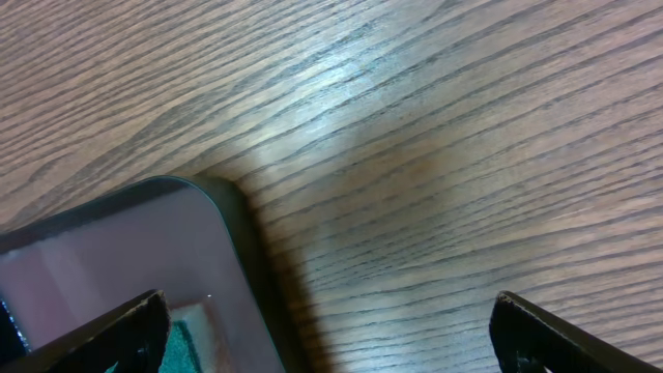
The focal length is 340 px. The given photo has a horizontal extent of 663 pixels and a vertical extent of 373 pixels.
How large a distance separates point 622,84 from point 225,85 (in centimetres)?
18.4

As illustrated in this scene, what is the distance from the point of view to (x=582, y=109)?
0.498ft

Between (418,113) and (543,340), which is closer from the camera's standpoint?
(543,340)

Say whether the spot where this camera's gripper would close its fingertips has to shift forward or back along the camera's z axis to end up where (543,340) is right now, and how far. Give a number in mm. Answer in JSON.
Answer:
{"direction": "back", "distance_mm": 22}

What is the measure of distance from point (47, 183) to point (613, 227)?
0.987ft

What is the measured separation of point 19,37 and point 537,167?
273mm

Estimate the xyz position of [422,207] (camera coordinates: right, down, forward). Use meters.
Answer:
(0.047, 0.011, 0.168)

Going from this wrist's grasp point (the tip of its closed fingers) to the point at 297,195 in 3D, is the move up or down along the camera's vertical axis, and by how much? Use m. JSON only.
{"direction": "up", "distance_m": 0.030}

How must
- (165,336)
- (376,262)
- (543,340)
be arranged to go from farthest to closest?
(376,262), (165,336), (543,340)

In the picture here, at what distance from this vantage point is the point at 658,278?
0.531ft

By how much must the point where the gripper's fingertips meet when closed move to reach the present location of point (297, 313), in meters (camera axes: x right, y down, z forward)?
(-0.017, 0.037, 0.092)

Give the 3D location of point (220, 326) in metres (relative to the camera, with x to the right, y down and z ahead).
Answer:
(-0.062, 0.081, 0.192)

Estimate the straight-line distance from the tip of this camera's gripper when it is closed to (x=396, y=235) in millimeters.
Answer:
86

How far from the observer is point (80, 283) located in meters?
0.197

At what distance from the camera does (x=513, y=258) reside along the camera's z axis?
0.551 feet

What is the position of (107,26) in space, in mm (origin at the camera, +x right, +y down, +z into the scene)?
(-113, -81, 170)

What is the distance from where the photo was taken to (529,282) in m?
0.169

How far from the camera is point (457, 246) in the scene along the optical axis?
0.558ft

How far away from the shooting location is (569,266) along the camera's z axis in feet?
0.543

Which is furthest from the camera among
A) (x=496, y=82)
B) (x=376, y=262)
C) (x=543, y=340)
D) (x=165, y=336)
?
(x=376, y=262)

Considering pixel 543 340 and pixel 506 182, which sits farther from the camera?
pixel 506 182

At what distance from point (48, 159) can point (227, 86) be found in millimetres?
115

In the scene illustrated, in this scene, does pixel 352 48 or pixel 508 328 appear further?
pixel 352 48

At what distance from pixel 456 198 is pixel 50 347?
157 millimetres

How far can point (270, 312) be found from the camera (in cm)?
15.7

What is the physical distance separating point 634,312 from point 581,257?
0.129 ft

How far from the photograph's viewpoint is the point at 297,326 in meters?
0.188
